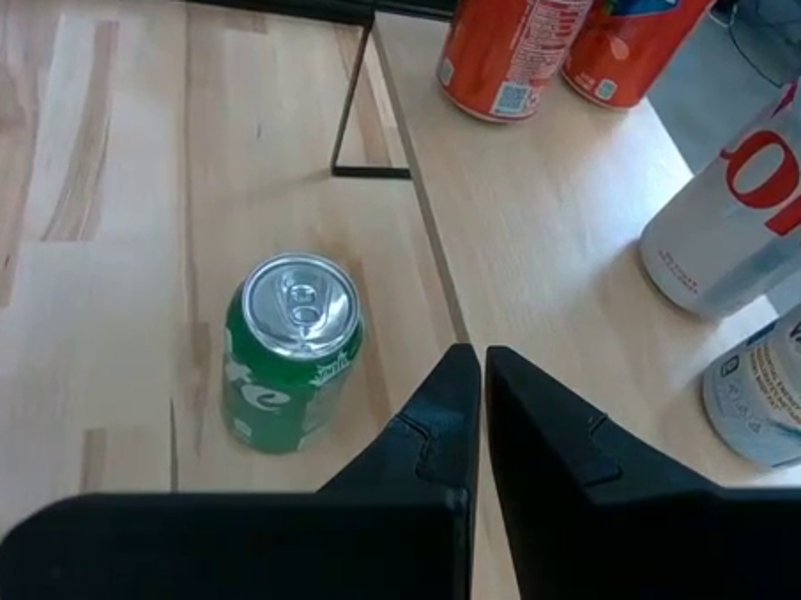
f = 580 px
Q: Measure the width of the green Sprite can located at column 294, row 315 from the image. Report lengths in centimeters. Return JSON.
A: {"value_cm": 5.7}
